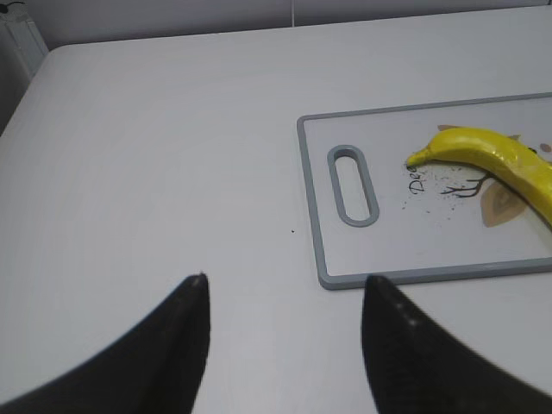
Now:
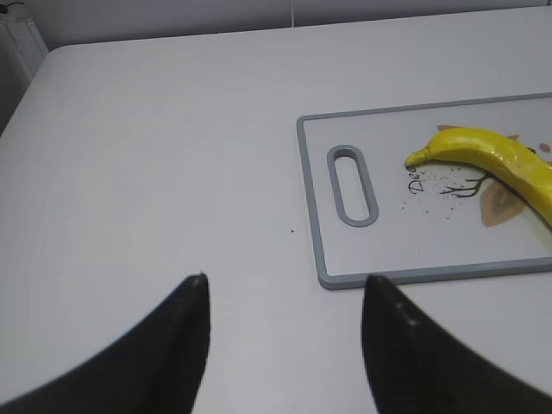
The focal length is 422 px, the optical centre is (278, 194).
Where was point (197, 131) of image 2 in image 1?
[197, 131]
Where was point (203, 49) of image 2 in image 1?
[203, 49]
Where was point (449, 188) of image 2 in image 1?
[450, 188]
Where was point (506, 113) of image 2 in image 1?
[507, 113]
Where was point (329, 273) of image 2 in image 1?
[329, 273]
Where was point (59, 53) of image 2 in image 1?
[60, 53]
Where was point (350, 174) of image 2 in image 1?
[351, 174]
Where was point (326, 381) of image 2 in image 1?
[326, 382]
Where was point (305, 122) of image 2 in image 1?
[305, 122]
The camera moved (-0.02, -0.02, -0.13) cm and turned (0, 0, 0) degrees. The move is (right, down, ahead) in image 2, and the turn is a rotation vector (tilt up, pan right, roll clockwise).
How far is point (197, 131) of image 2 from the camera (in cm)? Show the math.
Same point in image 1: (197, 131)
Lens distortion: small
With the camera's turn undone = (197, 131) rotated by (0, 0, 0) degrees = (197, 131)
Parallax in x = 197 - 197 = 0 px, too small to triangulate
Estimated depth ≈ 53.0 cm
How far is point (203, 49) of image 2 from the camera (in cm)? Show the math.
Same point in image 1: (203, 49)
Lens distortion: small
With the camera's turn undone = (203, 49) rotated by (0, 0, 0) degrees = (203, 49)
Parallax in x = 203 - 203 = 0 px, too small to triangulate
Estimated depth ≈ 65.4 cm
